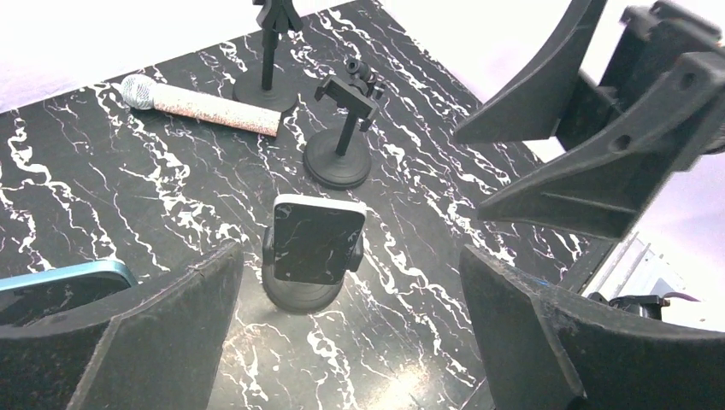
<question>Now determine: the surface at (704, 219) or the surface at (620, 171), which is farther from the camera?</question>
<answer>The farther one is the surface at (704, 219).</answer>
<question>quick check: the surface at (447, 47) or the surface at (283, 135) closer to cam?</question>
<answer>the surface at (283, 135)</answer>
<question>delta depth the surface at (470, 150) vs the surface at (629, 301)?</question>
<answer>Looks like 22.2 centimetres.</answer>
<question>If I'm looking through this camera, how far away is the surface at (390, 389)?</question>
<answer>The depth is 47.5 centimetres.</answer>
